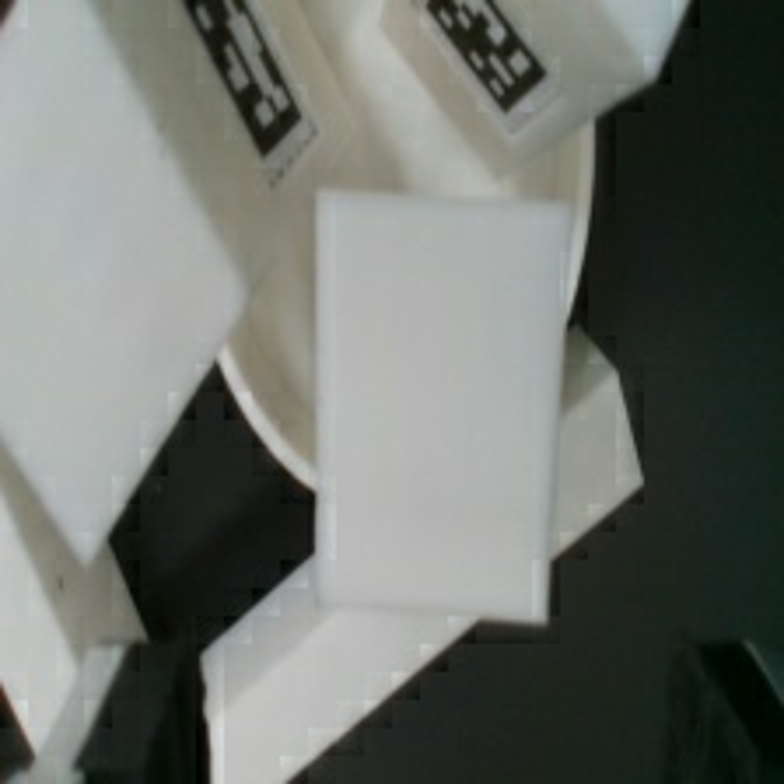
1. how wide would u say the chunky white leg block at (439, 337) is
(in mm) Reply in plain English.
A gripper closing on the chunky white leg block at (439, 337) needs an opening of about 33 millimeters.
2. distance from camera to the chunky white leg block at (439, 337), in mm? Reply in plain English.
The chunky white leg block at (439, 337) sits 77 millimeters from the camera.
